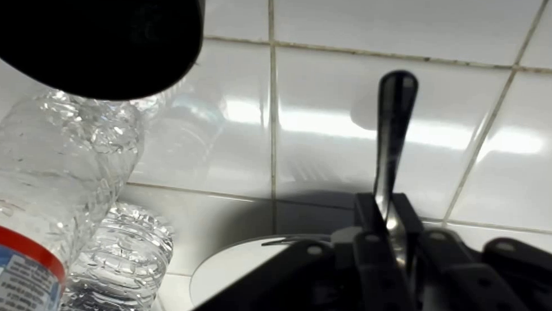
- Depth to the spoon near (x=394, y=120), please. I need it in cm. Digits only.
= 13.8
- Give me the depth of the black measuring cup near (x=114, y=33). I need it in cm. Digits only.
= 20.1
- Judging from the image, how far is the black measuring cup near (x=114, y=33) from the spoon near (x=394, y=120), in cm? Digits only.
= 13.8
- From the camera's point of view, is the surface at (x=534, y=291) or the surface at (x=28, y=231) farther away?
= surface at (x=28, y=231)
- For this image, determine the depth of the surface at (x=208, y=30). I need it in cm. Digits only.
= 19.3
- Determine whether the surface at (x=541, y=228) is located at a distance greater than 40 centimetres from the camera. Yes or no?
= no
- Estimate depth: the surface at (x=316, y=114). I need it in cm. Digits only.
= 21.4
